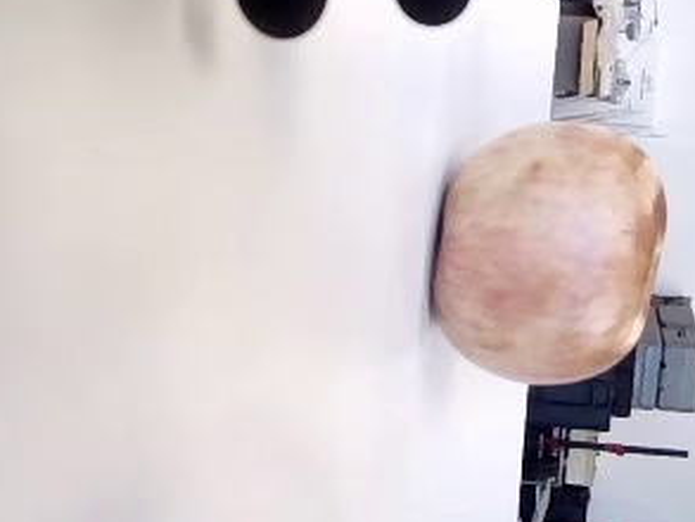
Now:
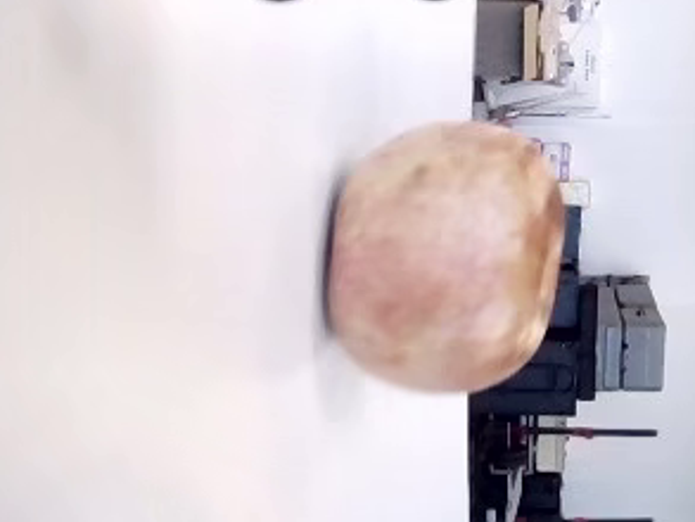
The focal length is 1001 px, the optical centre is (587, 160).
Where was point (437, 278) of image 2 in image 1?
[549, 270]
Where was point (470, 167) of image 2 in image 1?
[586, 165]
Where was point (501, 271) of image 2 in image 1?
[612, 266]
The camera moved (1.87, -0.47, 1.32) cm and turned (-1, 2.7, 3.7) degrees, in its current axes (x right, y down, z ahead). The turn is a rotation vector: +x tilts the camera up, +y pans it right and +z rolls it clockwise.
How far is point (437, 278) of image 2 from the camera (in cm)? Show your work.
Same point in image 1: (549, 270)
Lens distortion: small
Without the rotation = (549, 270) rotated by (1, -2.7, -3.7) degrees = (508, 256)
Parallax in x = 508 - 437 = 71 px
Pixels from centre = 508 - 587 = -79 px
Depth = (focal length * move right - pixels from centre * move ahead) / parallax = (1001 * 1.87 - (-79) * 1.32) / 71 = (1871.87 - (-104.28)) / 71 = 1976.15 / 71 = 27.8 cm
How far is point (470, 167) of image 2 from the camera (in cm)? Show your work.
Same point in image 1: (586, 165)
Lens distortion: small
Without the rotation = (586, 165) rotated by (1, -2.7, -3.7) degrees = (539, 149)
Parallax in x = 539 - 470 = 69 px
Pixels from centre = 539 - 587 = -48 px
Depth = (focal length * move right - pixels from centre * move ahead) / parallax = (1001 * 1.87 - (-48) * 1.32) / 69 = (1871.87 - (-63.36)) / 69 = 1935.23 / 69 = 28.0 cm
